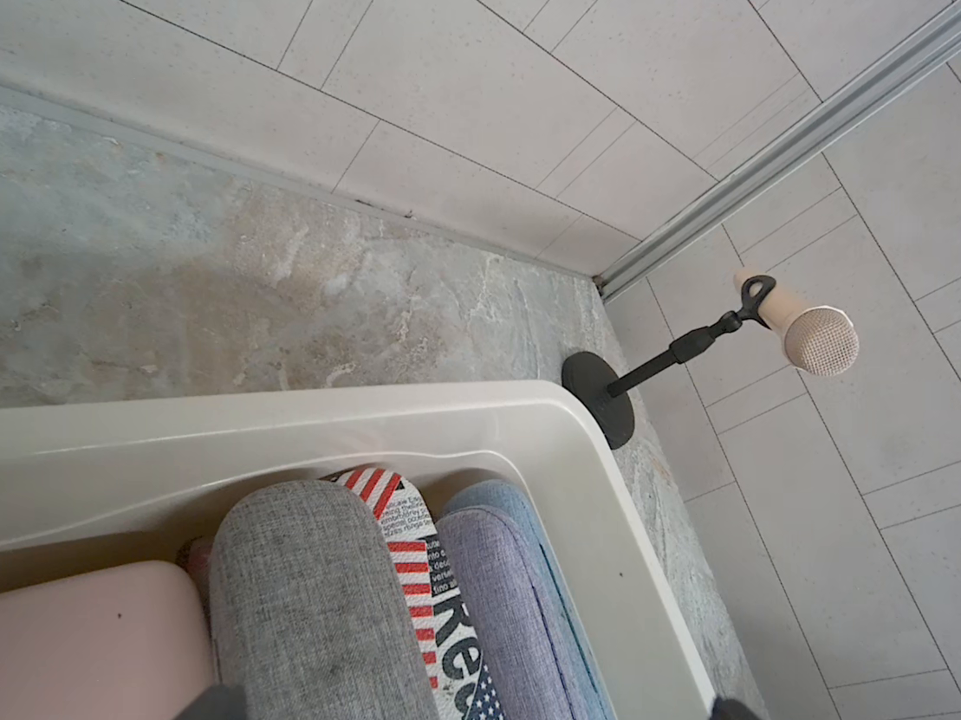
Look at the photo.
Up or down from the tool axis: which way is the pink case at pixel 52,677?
Down.

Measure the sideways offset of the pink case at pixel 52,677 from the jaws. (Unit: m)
Left 0.114 meters.

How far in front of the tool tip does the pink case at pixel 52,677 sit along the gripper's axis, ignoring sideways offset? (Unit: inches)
Approximately 1.6 inches.

